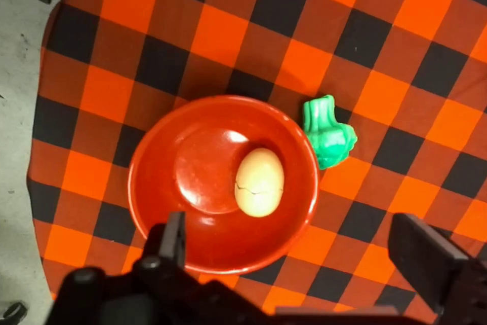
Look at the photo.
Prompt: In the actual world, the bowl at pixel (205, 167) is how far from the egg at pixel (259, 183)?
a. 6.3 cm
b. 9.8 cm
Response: a

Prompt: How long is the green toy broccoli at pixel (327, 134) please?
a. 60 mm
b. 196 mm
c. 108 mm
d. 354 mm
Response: a

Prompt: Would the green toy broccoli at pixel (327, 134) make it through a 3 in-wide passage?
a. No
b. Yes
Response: b

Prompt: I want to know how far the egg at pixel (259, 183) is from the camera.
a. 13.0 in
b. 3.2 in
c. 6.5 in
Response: a

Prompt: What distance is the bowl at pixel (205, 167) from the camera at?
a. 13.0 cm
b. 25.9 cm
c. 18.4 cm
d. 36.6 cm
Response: d

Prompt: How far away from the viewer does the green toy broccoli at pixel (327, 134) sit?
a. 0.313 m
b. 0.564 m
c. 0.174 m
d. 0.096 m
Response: a

